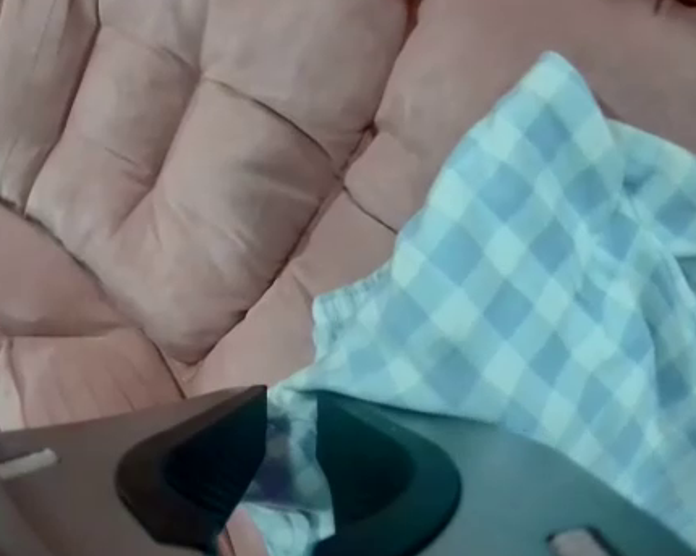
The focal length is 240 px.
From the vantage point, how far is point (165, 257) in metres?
0.168

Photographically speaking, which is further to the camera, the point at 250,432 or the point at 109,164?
the point at 109,164

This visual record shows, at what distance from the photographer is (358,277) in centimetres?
14.0

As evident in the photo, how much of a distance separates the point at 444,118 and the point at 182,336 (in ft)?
0.809

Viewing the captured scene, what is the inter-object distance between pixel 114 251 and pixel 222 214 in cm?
12.6

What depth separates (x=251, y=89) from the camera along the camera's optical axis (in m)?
0.120

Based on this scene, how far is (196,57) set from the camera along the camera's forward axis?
0.113 m

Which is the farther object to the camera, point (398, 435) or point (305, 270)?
point (305, 270)

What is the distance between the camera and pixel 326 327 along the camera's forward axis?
0.384ft

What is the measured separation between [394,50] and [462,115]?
6.2cm

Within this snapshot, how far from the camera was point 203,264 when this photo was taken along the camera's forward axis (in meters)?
0.171

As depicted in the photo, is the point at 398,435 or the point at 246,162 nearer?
the point at 398,435

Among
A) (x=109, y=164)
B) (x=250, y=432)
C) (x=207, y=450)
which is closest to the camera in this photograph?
(x=207, y=450)

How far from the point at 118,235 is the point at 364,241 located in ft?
0.710

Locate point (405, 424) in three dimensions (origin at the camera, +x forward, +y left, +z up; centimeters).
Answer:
(7.7, -2.1, -5.0)

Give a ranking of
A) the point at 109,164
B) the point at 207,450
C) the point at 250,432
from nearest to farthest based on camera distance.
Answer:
the point at 207,450 → the point at 250,432 → the point at 109,164

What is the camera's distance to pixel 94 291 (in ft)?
0.550

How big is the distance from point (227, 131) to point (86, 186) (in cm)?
16.1

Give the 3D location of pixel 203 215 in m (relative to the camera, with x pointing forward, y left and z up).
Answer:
(0.160, 0.110, 0.048)

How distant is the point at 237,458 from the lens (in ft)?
0.248

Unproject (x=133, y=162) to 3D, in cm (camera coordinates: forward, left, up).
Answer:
(13.8, 17.4, 9.7)

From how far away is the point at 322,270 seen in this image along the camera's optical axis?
15.4 centimetres

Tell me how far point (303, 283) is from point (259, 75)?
0.459 feet
